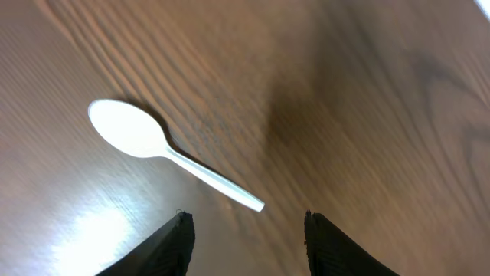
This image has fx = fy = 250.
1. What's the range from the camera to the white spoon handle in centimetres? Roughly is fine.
23
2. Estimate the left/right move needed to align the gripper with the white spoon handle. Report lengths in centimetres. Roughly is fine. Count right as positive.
-3
